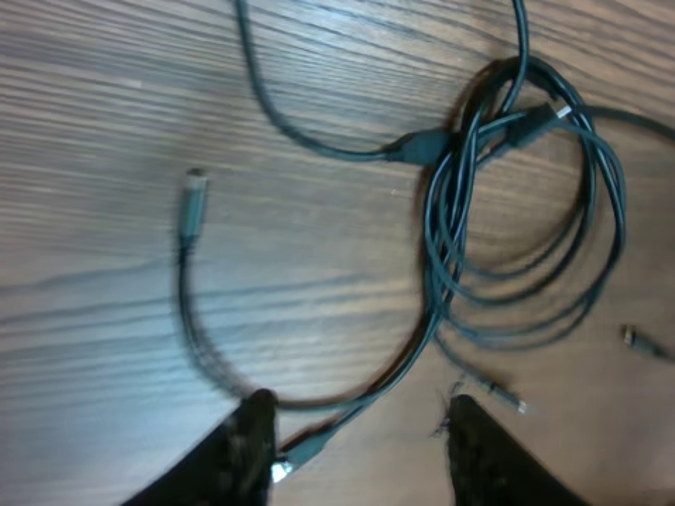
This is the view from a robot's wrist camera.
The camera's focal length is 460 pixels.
1. Scanning upward from the bottom edge of the image, which of the small plug near (293,461) or the little plug near (195,181) do you hit first?
the small plug
2. A scan reads the image's pixels row by row starting from the top. Which does it reach first, the small plug near (293,461) or the little plug near (195,181)?
the little plug
